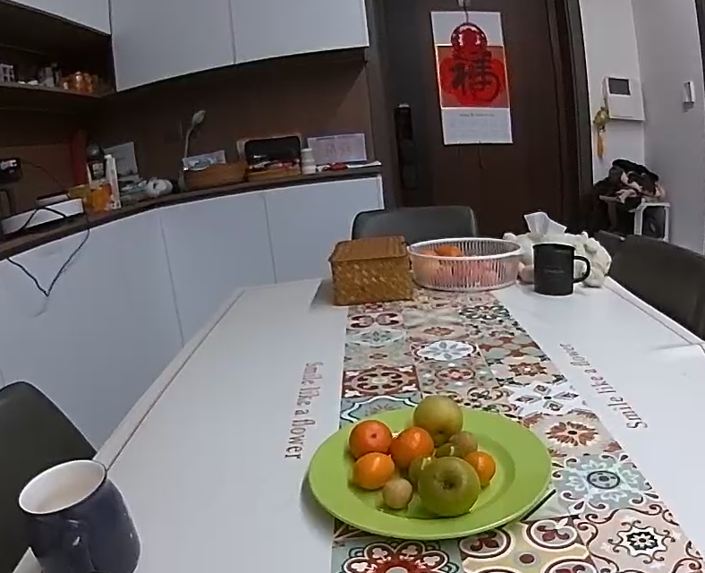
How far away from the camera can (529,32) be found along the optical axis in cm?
240.8

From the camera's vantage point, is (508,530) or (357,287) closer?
(508,530)

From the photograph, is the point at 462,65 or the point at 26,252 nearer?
the point at 26,252

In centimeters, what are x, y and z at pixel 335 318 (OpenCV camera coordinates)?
(-3.1, 5.9, 103.3)

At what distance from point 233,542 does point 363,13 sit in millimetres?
2022

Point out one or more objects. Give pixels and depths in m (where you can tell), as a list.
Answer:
- black mug [556, 269]: 1.056 m
- white wire basket [464, 262]
- green apple [449, 486]: 0.401 m
- woven rectangular wicker box [370, 271]: 1.092 m
- dark blue glazed ceramic mug [82, 525]: 0.341 m
- round glossy lime-green plate [507, 493]: 0.423 m

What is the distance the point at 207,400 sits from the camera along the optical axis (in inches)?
28.03

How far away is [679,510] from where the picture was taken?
1.257 ft

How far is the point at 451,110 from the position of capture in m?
2.505

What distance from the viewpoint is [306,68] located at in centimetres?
228.3

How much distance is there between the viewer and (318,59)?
2139 mm

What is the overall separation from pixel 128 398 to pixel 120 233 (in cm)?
55.9

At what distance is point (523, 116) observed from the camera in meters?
2.504

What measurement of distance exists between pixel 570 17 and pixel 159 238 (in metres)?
2.049

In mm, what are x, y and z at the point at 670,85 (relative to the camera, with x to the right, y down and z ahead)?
(1326, -949, 1988)

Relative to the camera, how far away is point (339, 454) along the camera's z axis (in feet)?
1.669

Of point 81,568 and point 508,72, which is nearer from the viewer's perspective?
point 81,568

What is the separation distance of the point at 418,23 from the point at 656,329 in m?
2.076
